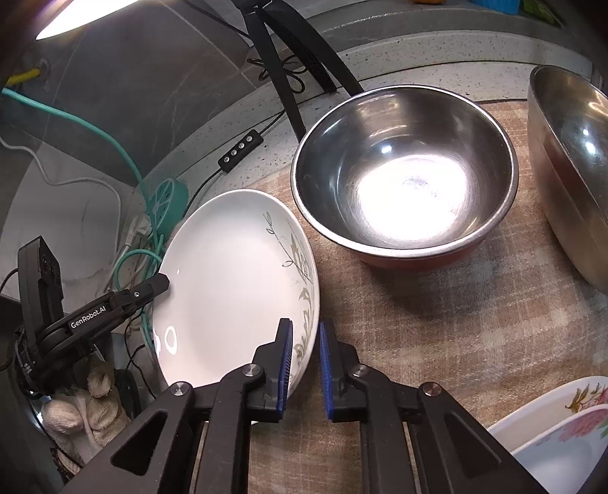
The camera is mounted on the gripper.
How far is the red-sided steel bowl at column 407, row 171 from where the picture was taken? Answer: Approximately 0.124 m.
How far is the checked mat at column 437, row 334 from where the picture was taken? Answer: Approximately 0.109 m.
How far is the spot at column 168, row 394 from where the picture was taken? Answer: Approximately 0.061 m.
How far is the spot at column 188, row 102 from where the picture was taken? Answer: Approximately 0.249 m.
